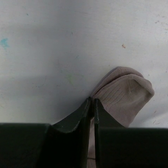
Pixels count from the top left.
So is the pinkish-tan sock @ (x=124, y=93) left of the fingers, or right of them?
right

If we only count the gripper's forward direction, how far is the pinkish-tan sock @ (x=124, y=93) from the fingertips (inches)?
0.7

